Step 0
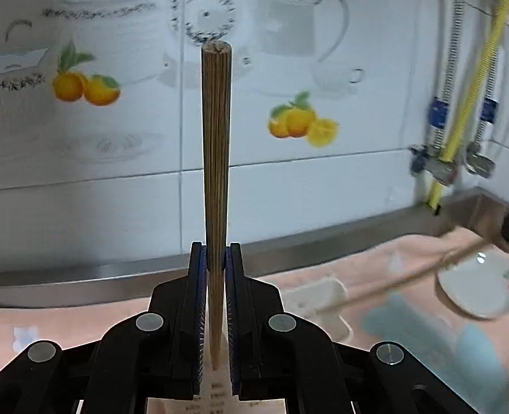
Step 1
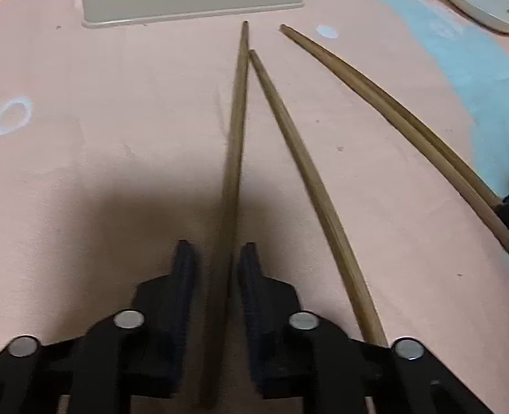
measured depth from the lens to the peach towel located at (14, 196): 126 millimeters
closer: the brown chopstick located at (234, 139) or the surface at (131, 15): the brown chopstick located at (234, 139)
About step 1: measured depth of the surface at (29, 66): 175 millimeters
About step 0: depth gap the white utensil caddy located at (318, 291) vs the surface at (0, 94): 106 millimeters
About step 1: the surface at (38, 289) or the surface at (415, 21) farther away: the surface at (415, 21)
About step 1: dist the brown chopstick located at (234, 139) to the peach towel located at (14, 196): 106 millimeters
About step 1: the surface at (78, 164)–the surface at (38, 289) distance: 61 millimeters
